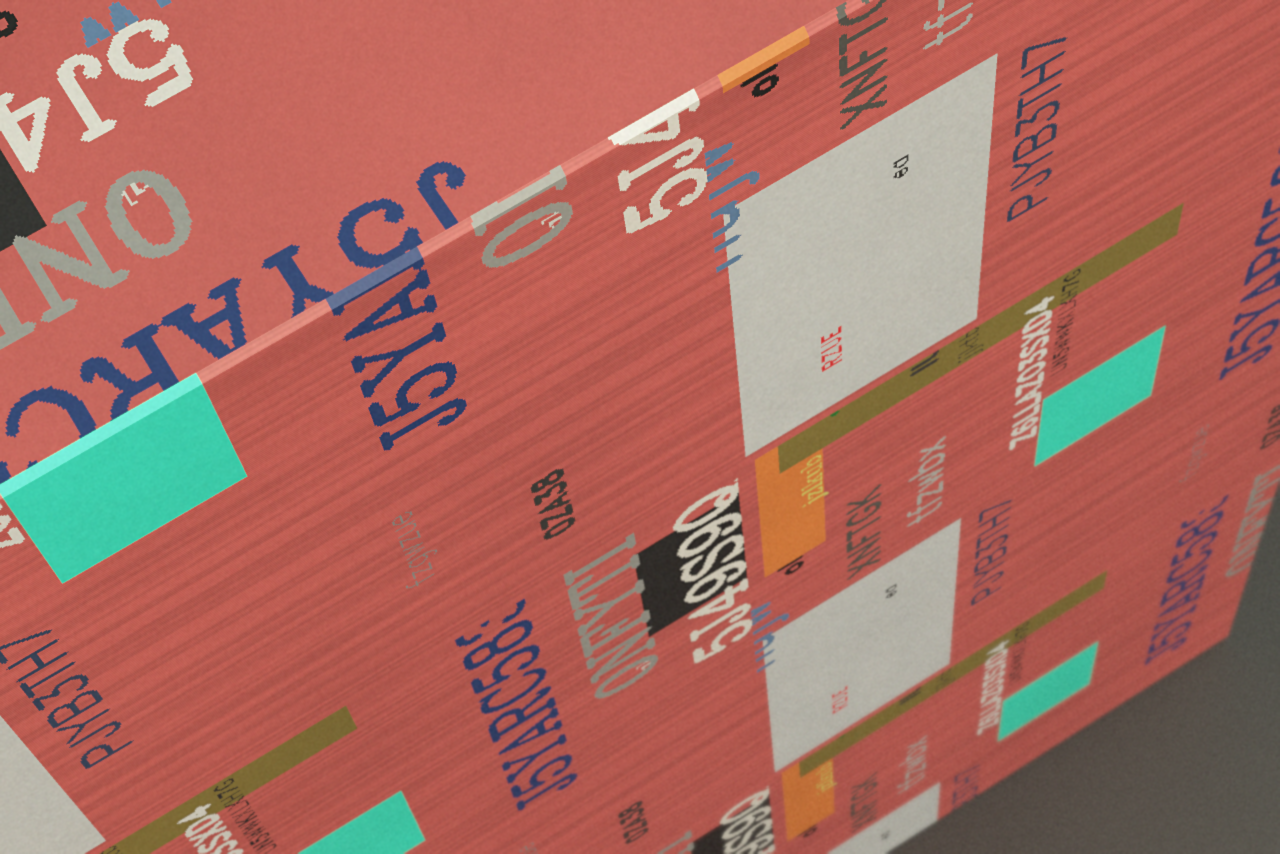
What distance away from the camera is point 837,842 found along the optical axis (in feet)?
1.541

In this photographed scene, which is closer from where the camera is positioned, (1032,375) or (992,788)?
(1032,375)

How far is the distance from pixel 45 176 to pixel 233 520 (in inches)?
1.45

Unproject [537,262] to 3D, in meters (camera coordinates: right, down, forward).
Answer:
(-0.009, -0.015, 0.252)

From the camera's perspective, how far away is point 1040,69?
0.912 feet

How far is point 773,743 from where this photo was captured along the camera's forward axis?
15.98 inches

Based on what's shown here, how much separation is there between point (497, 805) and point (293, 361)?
13.2 cm

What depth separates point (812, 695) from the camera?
39.8cm

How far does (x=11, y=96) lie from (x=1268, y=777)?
312 millimetres

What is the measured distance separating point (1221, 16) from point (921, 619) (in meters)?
0.129

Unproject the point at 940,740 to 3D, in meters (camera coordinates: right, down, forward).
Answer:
(0.049, 0.051, 0.455)

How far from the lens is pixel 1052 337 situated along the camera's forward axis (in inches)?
13.33

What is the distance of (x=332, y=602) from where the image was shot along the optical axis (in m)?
0.285

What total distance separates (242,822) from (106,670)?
54 mm

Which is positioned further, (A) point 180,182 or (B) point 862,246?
(B) point 862,246

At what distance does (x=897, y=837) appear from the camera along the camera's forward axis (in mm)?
489

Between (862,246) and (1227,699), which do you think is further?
(1227,699)

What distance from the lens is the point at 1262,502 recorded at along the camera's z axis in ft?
1.472

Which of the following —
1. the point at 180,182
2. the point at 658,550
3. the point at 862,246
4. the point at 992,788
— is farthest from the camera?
the point at 992,788

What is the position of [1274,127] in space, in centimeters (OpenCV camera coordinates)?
(7.4, -3.5, 32.4)

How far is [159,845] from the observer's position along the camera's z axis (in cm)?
31.0

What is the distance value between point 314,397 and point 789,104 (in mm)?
51

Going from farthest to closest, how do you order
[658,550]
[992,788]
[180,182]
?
[992,788] → [658,550] → [180,182]
